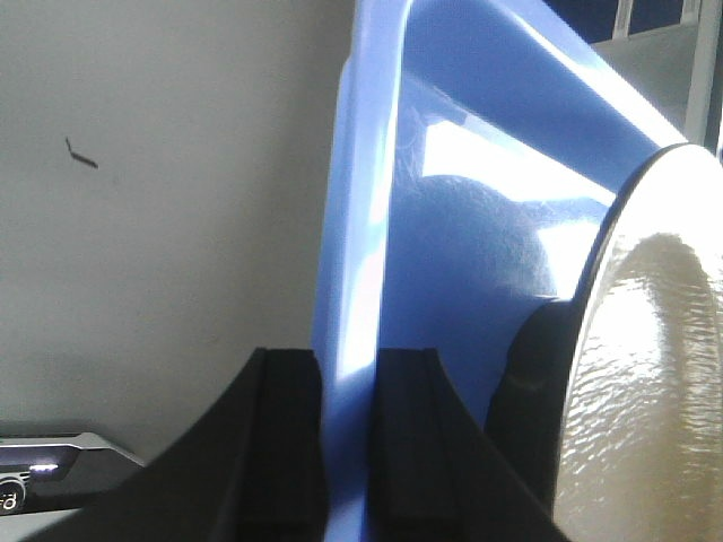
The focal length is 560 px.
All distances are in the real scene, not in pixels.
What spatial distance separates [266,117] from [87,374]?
0.659 meters

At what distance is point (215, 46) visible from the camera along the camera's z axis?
3.932 ft

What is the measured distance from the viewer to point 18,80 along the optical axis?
3.111ft

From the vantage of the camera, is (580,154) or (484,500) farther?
(580,154)

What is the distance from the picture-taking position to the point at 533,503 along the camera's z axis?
2.81 inches

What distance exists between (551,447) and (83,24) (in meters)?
1.123

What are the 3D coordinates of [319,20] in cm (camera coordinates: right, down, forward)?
(-7.2, -55.8, 138.4)

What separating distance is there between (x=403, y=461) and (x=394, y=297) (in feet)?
0.440

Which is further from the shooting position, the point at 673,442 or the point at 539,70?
the point at 673,442

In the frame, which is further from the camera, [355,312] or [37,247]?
[37,247]

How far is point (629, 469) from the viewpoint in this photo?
9.39 inches

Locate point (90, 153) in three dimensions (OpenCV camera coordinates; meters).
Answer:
(-0.471, -0.171, 1.028)

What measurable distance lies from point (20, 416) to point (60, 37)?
0.685 metres

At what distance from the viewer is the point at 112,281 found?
1.069 m

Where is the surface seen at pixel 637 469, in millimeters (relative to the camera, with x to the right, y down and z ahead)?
(125, 96, 242)

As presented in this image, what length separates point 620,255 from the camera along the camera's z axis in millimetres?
193

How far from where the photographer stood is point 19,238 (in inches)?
37.96

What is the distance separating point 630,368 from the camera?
0.234m

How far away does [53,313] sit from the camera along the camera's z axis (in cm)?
102.6

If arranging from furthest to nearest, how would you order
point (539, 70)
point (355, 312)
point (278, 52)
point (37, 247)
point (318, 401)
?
point (278, 52) → point (37, 247) → point (539, 70) → point (355, 312) → point (318, 401)

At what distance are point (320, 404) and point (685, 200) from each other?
176mm

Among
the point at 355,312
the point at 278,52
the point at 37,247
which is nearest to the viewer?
the point at 355,312

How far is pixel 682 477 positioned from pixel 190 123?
1.079 m
